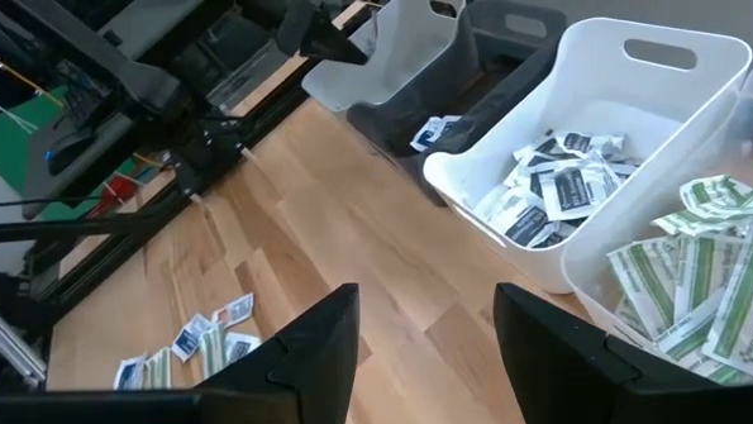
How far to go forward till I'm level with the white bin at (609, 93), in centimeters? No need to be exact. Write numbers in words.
Twenty-nine centimetres
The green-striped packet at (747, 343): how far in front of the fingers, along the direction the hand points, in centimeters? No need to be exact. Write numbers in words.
Eight centimetres
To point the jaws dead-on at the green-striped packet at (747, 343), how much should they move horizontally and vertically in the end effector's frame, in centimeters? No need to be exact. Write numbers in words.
Seventeen centimetres to the right and seven centimetres down
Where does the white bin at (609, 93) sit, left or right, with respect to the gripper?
Right
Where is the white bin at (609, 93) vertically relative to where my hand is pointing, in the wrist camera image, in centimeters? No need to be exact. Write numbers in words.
Four centimetres up
